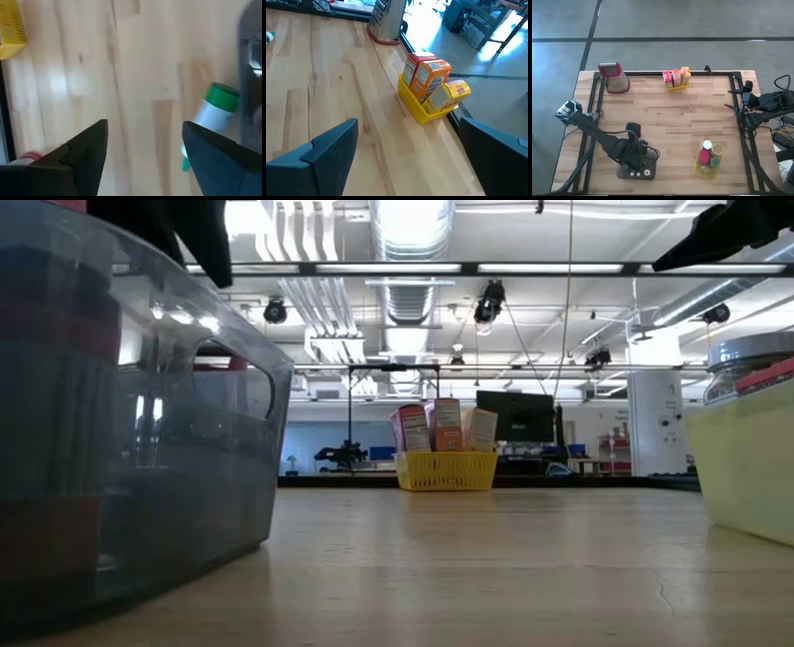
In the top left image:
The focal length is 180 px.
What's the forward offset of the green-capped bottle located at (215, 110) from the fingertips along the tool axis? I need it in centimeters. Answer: That'd be 8.4 cm.
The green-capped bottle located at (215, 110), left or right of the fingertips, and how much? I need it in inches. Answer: Just about 3.3 in right.
